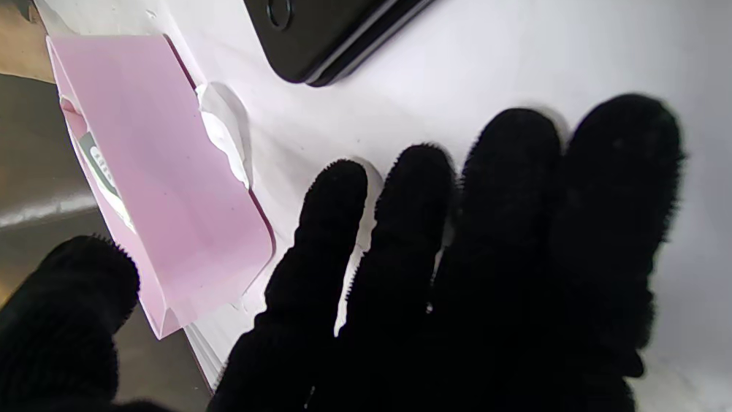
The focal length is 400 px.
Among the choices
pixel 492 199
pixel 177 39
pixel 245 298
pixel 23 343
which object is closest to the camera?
pixel 23 343

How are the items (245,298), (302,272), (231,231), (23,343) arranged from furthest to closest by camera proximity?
(245,298)
(231,231)
(302,272)
(23,343)

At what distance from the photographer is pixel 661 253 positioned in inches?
3.38

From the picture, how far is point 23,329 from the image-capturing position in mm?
73

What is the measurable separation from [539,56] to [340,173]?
0.245 feet

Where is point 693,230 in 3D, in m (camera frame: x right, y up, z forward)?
(0.061, -0.005, 0.081)

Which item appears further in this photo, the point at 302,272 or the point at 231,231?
the point at 231,231

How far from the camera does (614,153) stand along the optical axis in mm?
93

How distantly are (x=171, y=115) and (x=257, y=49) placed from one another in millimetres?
71

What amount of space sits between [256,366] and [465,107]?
0.305 ft

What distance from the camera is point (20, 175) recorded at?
1.534ft

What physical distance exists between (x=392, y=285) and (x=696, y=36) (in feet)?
0.269

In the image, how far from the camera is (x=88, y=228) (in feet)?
1.577

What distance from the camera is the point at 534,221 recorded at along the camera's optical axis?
100 millimetres

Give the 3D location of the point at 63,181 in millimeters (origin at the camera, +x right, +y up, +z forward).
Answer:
(-403, 33, 494)

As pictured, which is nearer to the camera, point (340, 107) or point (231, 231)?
point (340, 107)

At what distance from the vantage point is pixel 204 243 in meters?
0.183

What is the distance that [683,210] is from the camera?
8.2cm

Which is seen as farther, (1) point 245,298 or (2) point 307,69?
(1) point 245,298

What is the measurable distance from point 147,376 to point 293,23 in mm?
472

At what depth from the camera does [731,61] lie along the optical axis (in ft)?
0.233

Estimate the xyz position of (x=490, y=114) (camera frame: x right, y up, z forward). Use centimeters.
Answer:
(3.0, 2.3, 10.3)

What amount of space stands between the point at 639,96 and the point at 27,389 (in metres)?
0.131
